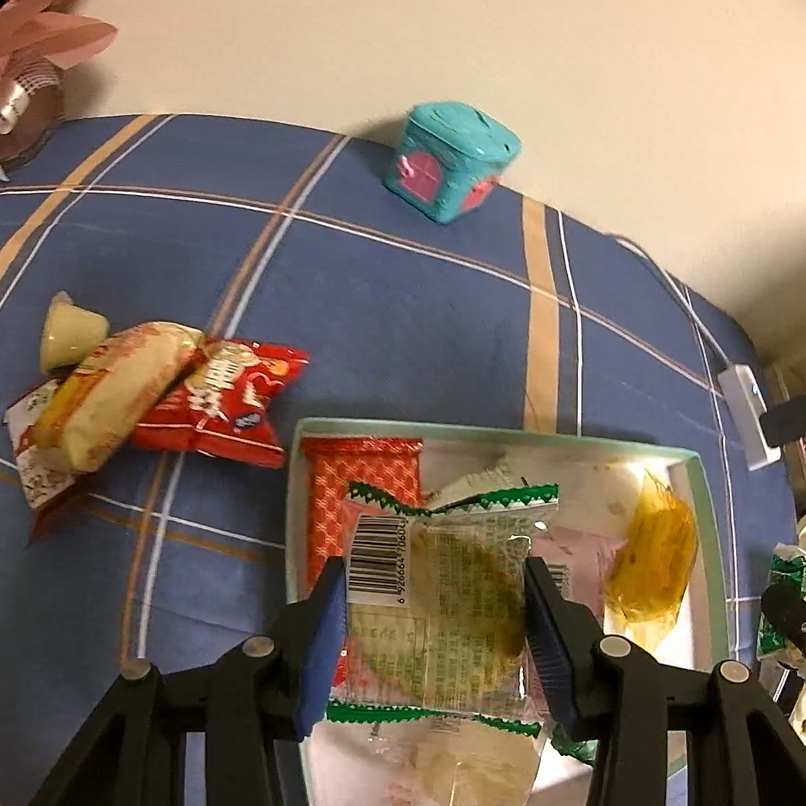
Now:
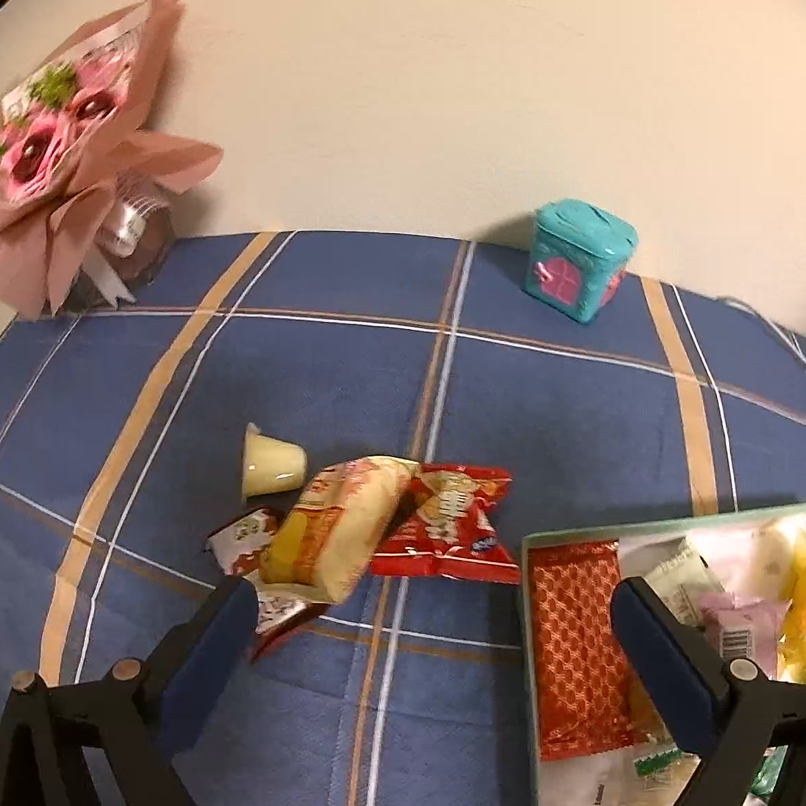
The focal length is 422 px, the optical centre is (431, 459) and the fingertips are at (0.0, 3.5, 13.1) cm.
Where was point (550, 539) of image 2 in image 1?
[334, 427]
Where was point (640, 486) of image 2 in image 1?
[463, 391]
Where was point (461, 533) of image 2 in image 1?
[225, 406]
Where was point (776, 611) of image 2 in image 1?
[604, 549]
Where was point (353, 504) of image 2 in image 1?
[120, 367]
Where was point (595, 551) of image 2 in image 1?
[392, 449]
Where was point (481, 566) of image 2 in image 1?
[242, 445]
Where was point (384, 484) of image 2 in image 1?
[160, 350]
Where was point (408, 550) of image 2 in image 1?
[169, 420]
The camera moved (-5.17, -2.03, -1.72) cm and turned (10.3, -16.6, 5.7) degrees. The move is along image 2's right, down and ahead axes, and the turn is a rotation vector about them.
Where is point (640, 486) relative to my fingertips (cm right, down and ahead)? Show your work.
Same point in image 1: (463, 391)
Lens distortion: too large to triangulate
Depth ≈ 26.2 cm
Right of the camera ≈ 14.3 cm
Down from the camera ≈ 1.8 cm
From the fingertips = (right, down, depth) − fingertips = (14.3, 1.8, 26.2) − (0.0, 3.5, 13.1) = (14.3, -1.7, 13.1) cm
Would the fingertips close on that exact spot? no
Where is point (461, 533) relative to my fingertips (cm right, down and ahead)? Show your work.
Same point in image 1: (225, 406)
Lens distortion: too large to triangulate
Depth ≈ 19.9 cm
Right of the camera = (x − centre x) × depth / focal length = (461 − 431) × 19.9 / 422 = 1.4 cm
Down from the camera = (y − centre y) × depth / focal length = (533 − 459) × 19.9 / 422 = 3.5 cm
From the fingertips = (right, down, depth) − fingertips = (1.4, 3.5, 19.9) − (0.0, 3.5, 13.1) = (1.4, 0.0, 6.8) cm
Would the fingertips close on that exact spot? no
